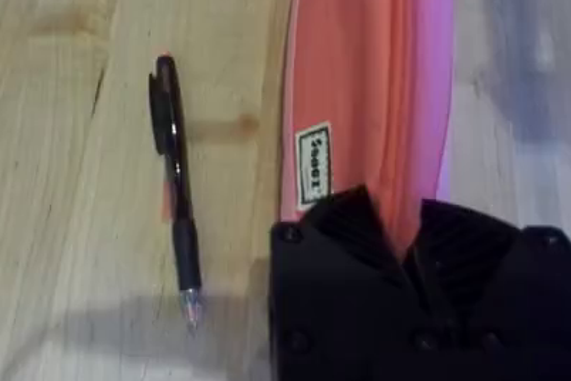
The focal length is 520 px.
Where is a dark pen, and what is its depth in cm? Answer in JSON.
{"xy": [166, 107], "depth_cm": 27.5}
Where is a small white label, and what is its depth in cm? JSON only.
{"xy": [314, 138], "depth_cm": 21.0}
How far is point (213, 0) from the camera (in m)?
0.31
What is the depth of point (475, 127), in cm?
28.5
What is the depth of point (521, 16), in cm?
31.1
